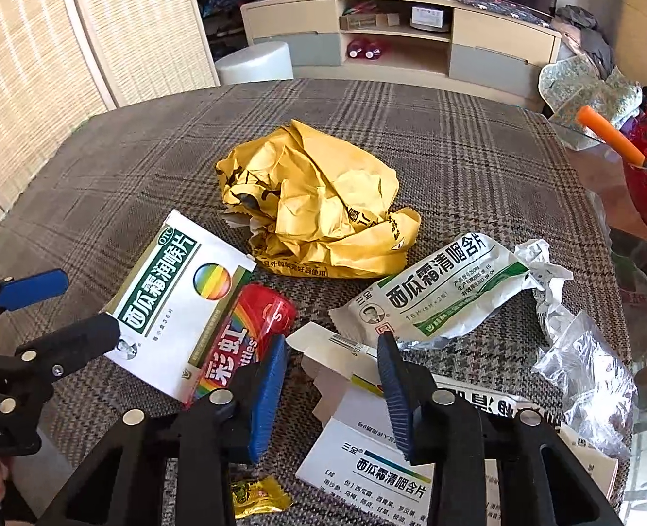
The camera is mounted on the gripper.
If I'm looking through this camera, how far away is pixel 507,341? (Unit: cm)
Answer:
Approximately 15 centimetres.
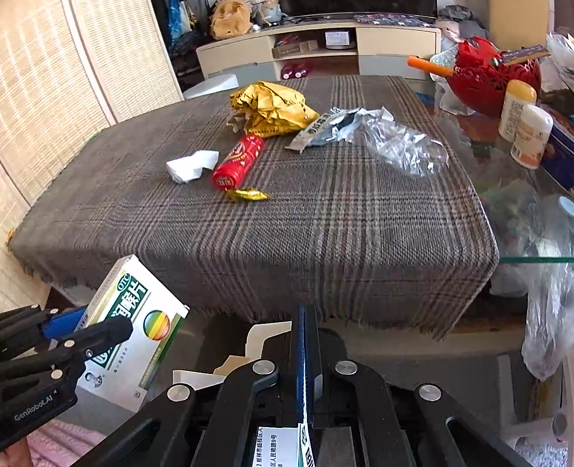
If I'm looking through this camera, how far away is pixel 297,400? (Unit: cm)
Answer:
Approximately 7 centimetres.
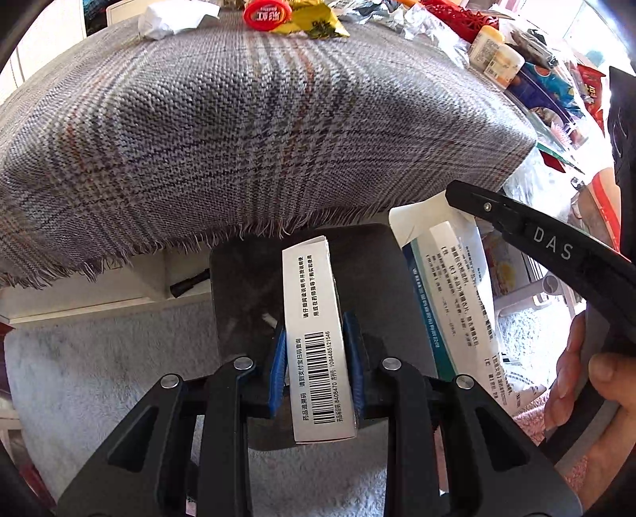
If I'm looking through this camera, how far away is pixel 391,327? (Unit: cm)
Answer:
Approximately 22 centimetres.
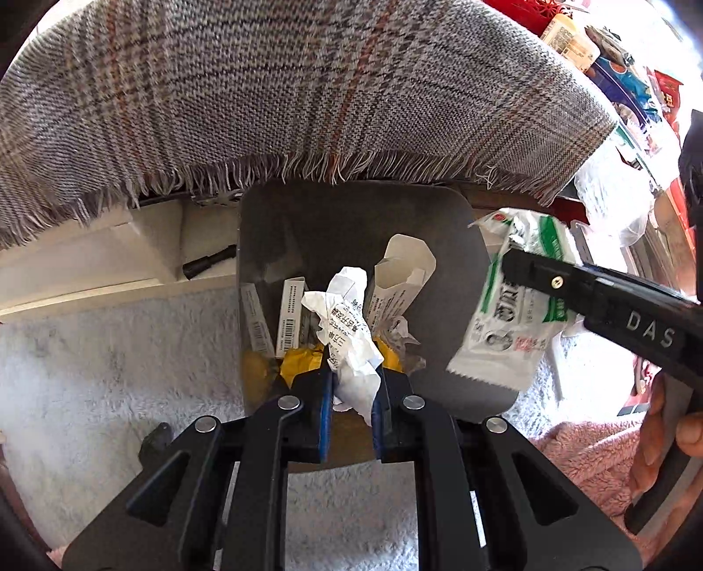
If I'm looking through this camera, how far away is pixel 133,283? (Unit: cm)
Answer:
Approximately 29 centimetres.
